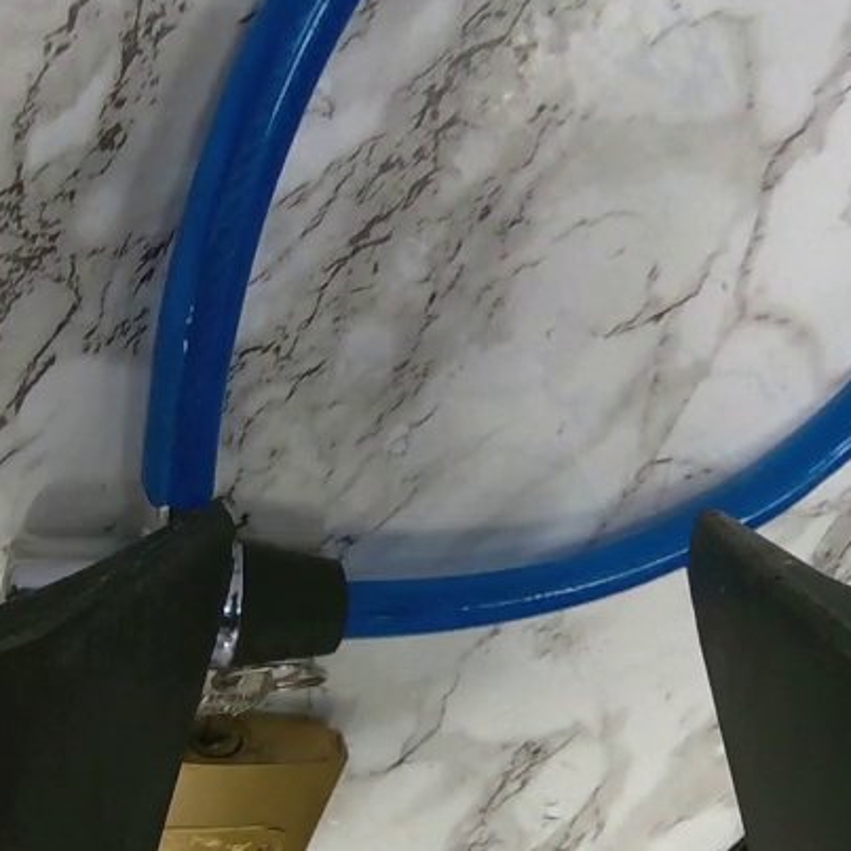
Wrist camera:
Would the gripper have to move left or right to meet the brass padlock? Left.
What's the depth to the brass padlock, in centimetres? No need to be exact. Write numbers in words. Eighteen centimetres.
